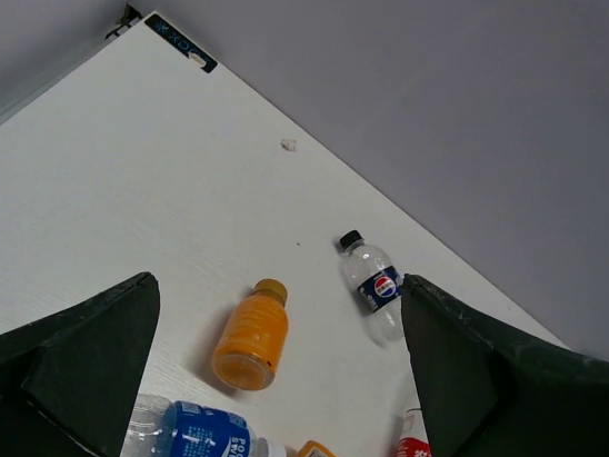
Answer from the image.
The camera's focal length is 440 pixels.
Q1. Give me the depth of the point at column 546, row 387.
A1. about 64 mm

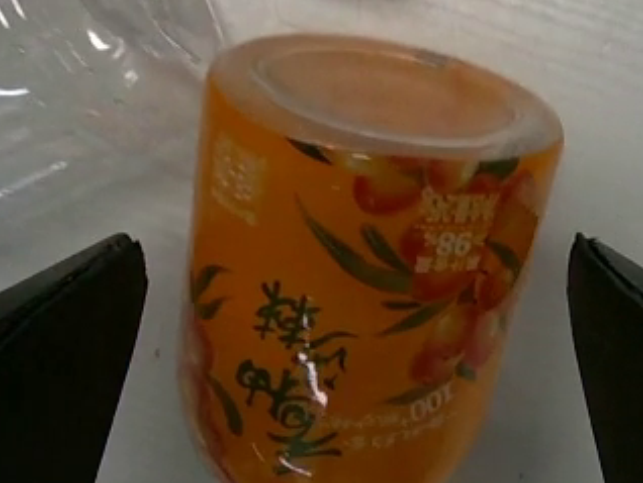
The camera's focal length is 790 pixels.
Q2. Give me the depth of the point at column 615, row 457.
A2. about 117 mm

